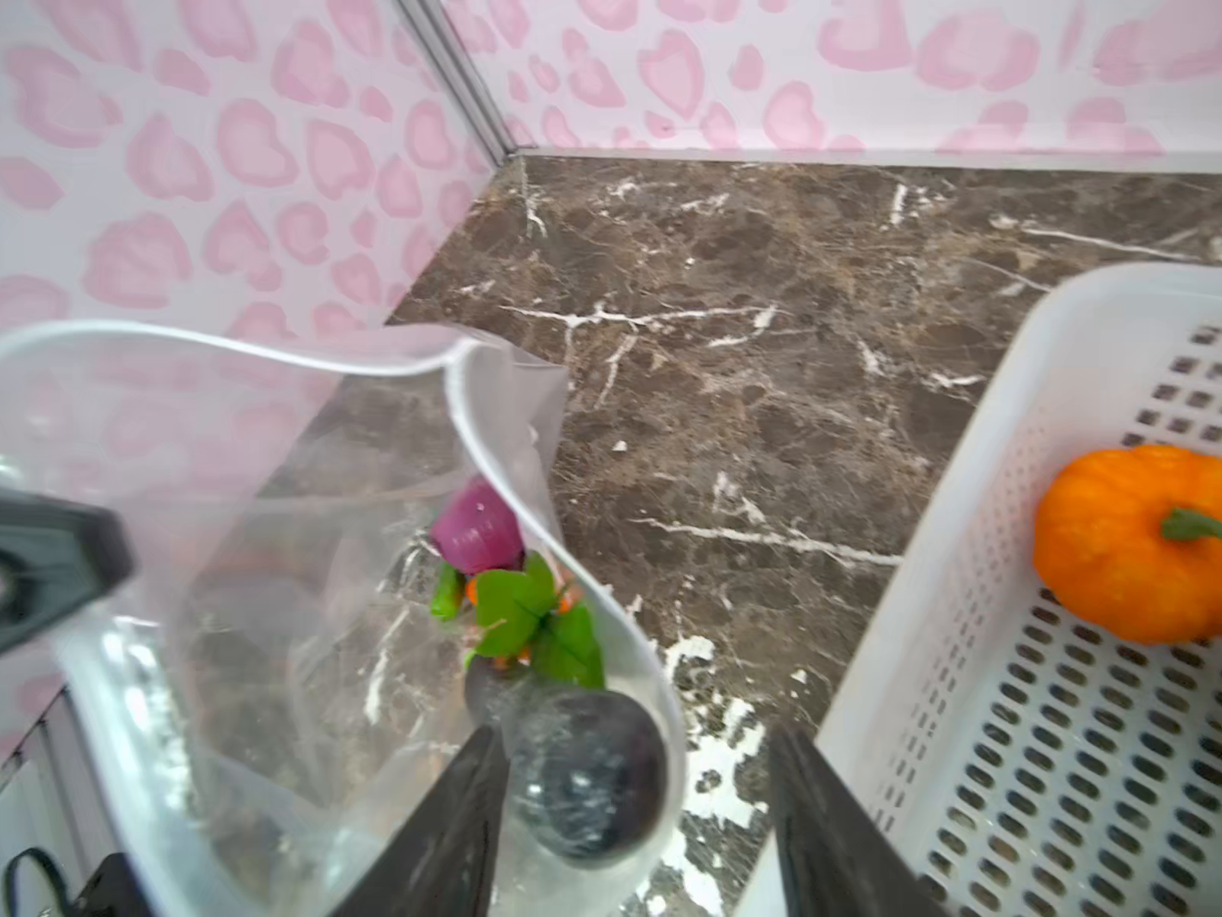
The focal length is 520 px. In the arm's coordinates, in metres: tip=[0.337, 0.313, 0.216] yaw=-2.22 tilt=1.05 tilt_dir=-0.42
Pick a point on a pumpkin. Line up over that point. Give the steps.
Pumpkin: at (1163, 539)
Spot straight below the gripper: (783, 773)
Offset right in the picture ≈ 0.162 m
Offset up in the picture ≈ 0.069 m
Picture right, in the arm's axes = (cos(yaw), sin(yaw)) = (cos(-2.22), sin(-2.22)) = (-0.605, -0.797)
Picture up, in the arm's axes = (-sin(yaw), cos(yaw)) = (0.797, -0.605)
Move = offset right × picture right + offset up × picture up = 0.162 × (-0.605, -0.797) + 0.069 × (0.797, -0.605) = (-0.043, -0.171) m
New position = tip + move = (0.337, 0.313) + (-0.043, -0.171) = (0.294, 0.142) m
Distance to move = √((-0.043)² + (-0.171)²) = 0.176 m
Lined up before moving (within 0.02 m)? 0.176 ≥ 0.02, so no
